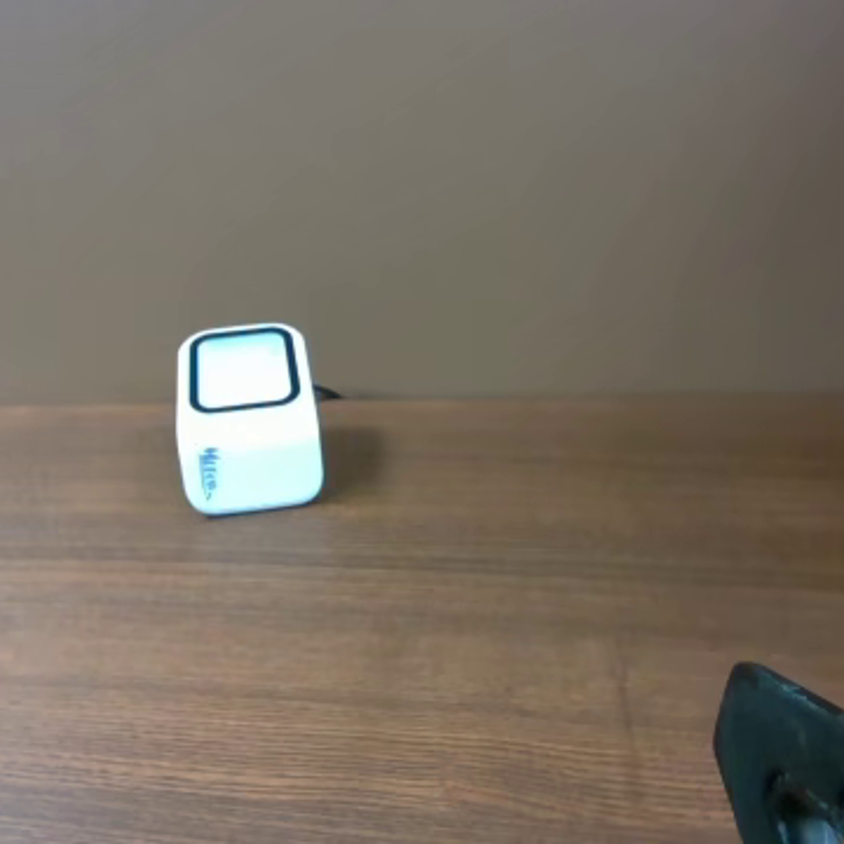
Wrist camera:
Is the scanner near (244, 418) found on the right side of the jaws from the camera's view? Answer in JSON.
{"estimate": false}
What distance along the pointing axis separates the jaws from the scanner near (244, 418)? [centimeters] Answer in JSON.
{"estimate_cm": 36.8}
